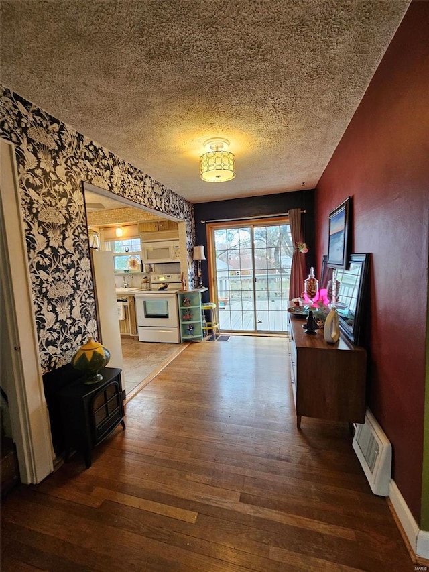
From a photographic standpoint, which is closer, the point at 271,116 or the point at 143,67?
the point at 143,67

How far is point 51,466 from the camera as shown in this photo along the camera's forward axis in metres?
1.67

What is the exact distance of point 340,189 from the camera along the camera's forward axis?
7.73 feet

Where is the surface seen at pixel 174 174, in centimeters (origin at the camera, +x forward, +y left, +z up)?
(305, 52, 146)

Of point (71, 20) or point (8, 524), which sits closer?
point (71, 20)

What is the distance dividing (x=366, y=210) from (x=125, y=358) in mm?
3648

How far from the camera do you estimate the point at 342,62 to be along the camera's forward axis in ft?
4.51

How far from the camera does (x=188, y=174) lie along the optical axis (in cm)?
308

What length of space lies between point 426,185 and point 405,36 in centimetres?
77

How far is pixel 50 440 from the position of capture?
1692 millimetres

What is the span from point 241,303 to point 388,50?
388 centimetres

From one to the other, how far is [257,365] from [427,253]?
2.56 m

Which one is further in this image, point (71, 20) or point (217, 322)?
point (217, 322)

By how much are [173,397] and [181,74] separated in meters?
2.75

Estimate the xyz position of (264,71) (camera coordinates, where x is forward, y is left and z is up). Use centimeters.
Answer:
(141, -30, 130)

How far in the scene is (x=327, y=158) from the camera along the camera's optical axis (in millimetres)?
2730

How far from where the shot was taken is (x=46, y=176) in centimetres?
171

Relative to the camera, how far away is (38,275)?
1.64 m

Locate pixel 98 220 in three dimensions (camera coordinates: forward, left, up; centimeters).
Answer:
(474, 236, 133)

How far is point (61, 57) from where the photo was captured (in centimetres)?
127

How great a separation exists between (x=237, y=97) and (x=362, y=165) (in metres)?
1.05

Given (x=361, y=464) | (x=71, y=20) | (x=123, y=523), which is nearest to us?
(x=71, y=20)

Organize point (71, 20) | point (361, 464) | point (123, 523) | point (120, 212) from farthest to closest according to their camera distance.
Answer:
point (120, 212), point (361, 464), point (123, 523), point (71, 20)
